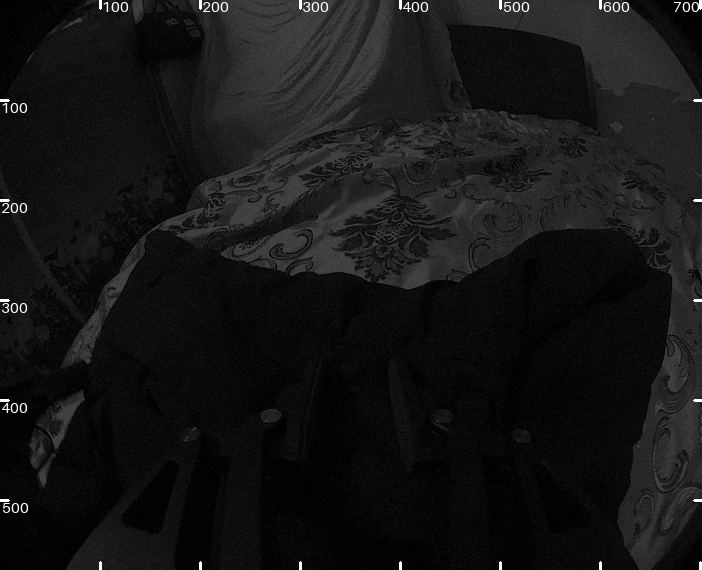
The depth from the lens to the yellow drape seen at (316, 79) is 29.9 in.
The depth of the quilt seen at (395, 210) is 14.2 in.
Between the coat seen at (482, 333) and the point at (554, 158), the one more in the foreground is the coat seen at (482, 333).
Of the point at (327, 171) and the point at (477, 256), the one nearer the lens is the point at (477, 256).
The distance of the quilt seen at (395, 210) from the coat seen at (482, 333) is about 11.1 in.
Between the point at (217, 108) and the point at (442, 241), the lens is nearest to the point at (442, 241).
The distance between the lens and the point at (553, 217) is 11.8 in.
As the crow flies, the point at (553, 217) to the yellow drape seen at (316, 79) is 37.1 in.
